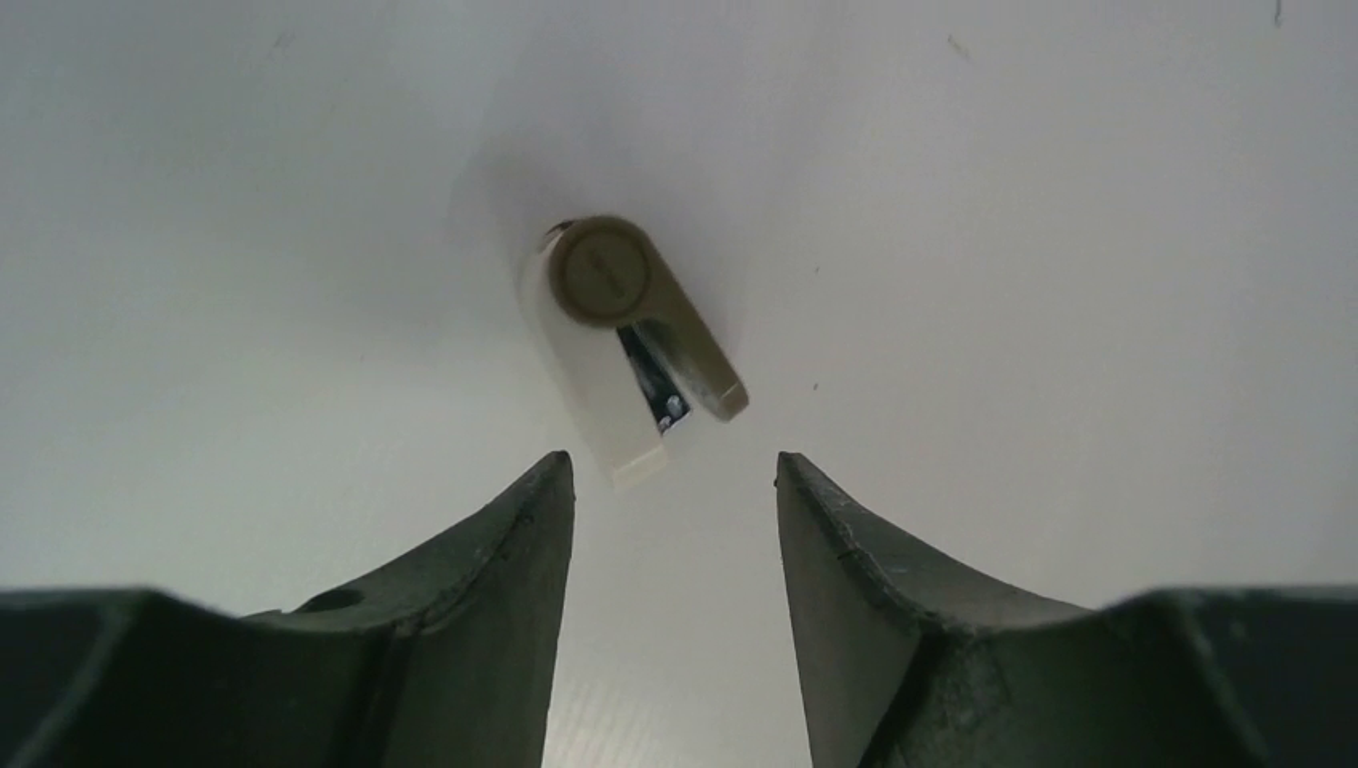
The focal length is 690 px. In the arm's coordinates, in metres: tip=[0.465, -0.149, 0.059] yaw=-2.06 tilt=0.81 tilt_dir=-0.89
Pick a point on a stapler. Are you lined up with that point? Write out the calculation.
Stapler: at (630, 348)
Spot straight below the gripper: (635, 443)
Gap right in the picture ~ 0.000 m
Gap up in the picture ~ 0.024 m
Picture right, in the arm's axes = (cos(yaw), sin(yaw)) = (cos(-2.06), sin(-2.06)) = (-0.470, -0.883)
Picture up, in the arm's axes = (-sin(yaw), cos(yaw)) = (0.883, -0.470)
Move = gap right * picture right + gap up * picture up = 0.000 * (-0.470, -0.883) + 0.024 * (0.883, -0.470) = (0.021, -0.011) m
New position = tip + move = (0.465, -0.149) + (0.021, -0.011) = (0.486, -0.160) m
Length of the move = sqrt(0.021**2 + (-0.011)**2) = 0.024 m
Lined up (within 0.02 m)? 0.024 >= 0.02, so no
